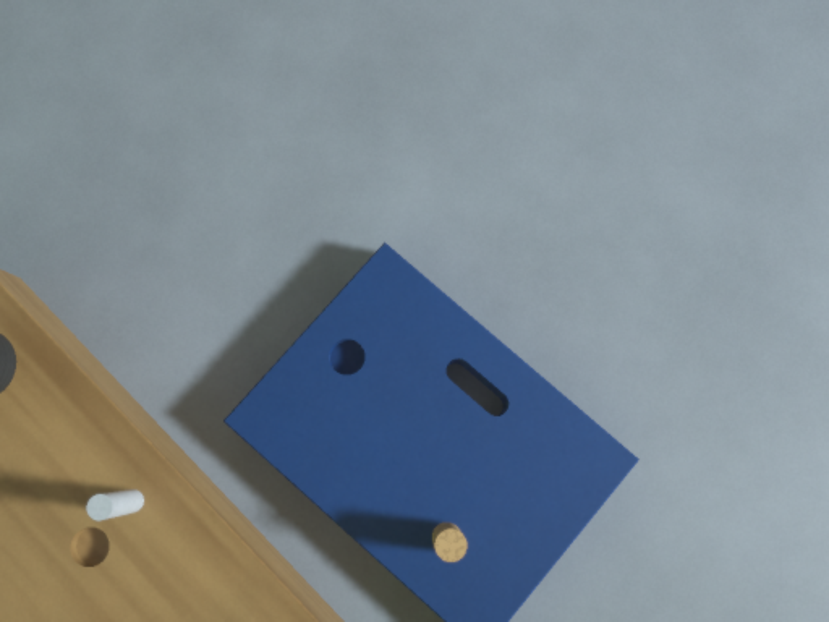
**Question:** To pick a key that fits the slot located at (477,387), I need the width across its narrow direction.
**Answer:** about 0.8 centimeters

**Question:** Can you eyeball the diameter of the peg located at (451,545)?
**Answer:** about 0.9 centimeters

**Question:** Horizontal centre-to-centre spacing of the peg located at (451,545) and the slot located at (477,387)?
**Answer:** about 4.6 centimeters

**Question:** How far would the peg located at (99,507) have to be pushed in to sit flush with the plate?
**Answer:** about 2.6 centimeters

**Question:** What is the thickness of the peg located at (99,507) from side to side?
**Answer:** about 0.7 centimeters

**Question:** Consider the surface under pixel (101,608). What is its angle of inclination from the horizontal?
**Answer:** about 0 degrees

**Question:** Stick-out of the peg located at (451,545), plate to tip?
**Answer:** about 2.1 centimeters

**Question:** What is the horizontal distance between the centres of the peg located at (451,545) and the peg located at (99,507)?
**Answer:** about 9.1 centimeters

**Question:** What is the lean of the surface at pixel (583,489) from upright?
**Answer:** about 90 degrees

